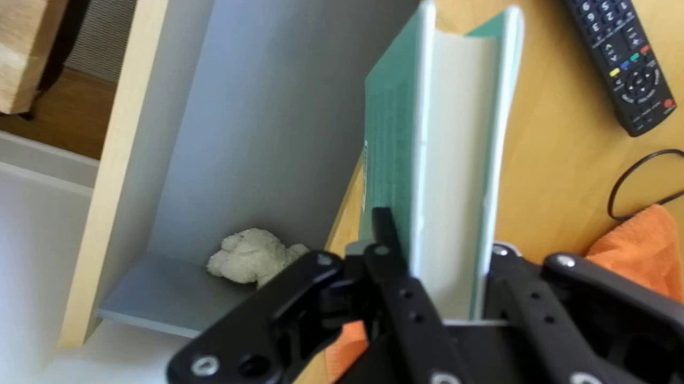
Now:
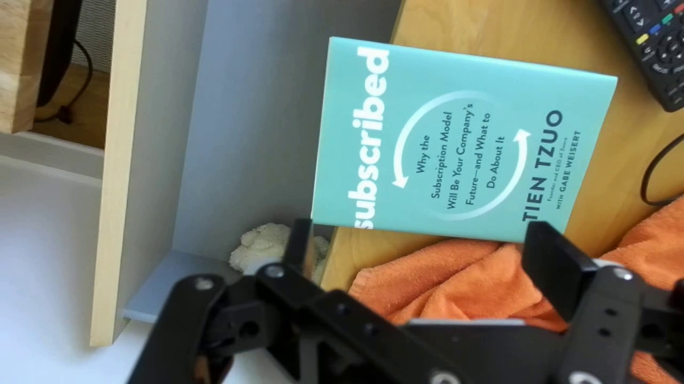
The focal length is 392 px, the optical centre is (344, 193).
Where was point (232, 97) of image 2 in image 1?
[227, 101]
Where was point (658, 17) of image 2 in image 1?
[627, 55]
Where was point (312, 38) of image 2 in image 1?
[311, 48]
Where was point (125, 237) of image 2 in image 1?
[113, 230]
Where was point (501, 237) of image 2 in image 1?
hidden
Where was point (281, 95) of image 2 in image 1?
[275, 103]
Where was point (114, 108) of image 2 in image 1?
[121, 96]
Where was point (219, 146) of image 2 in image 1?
[208, 149]
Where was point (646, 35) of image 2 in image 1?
[618, 69]
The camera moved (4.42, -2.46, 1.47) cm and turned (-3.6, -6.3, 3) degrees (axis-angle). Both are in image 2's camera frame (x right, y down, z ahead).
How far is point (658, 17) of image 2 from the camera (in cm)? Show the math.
Match in image 1: (627, 55)
Lens distortion: small
Corrected for the turn = (627, 55) rotated by (3.6, 6.3, -3) degrees = (698, -6)
Disparity in x = 698 − 658 = 40 px
Pixels from centre = 698 − 344 = 354 px
Depth = (focal length × move right − pixels from centre × move ahead) ÷ disparity = (392 × 4.42 − 354 × 1.47) ÷ 40 = (1732.64 − 520.38) ÷ 40 = 1212.26 ÷ 40 = 30.3 cm
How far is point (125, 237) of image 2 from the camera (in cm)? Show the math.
Match in image 1: (113, 230)
Lens distortion: small
Corrected for the turn = (113, 230) rotated by (3.6, 6.3, -3) degrees = (170, 214)
Disparity in x = 170 − 125 = 45 px
Pixels from centre = 170 − 344 = -174 px
Depth = (focal length × move right − pixels from centre × move ahead) ÷ disparity = (392 × 4.42 − (-174) × 1.47) ÷ 45 = (1732.64 − (-255.78)) ÷ 45 = 1988.42 ÷ 45 = 44.2 cm
